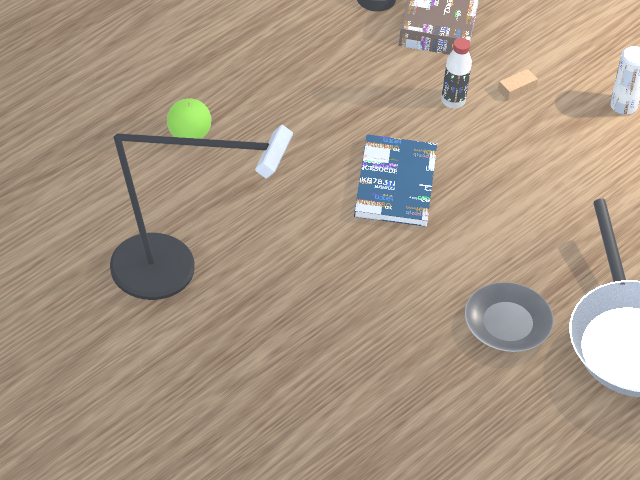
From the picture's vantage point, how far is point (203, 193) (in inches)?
142.60

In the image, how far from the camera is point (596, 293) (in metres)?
3.473

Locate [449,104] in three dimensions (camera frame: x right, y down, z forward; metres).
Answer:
(0.242, -0.253, 3.794)

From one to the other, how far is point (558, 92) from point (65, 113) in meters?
0.926

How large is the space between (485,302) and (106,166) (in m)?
0.728

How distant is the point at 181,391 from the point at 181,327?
13.4 centimetres

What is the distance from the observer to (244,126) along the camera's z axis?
373.6 centimetres

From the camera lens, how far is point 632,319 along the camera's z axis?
3.485 metres

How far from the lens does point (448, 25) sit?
3879 mm

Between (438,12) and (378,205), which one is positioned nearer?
(378,205)

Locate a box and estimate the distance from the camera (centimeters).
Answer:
[517, 84], 381.5 centimeters

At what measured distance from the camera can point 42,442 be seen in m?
3.252

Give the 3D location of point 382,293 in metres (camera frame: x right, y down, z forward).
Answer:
(0.108, 0.092, 3.496)

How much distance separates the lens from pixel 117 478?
3215 mm

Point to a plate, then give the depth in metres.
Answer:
(509, 316), 3.474 metres

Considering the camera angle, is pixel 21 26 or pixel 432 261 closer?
pixel 432 261

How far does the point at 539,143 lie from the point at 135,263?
0.801 m

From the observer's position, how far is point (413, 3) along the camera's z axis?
3.913m
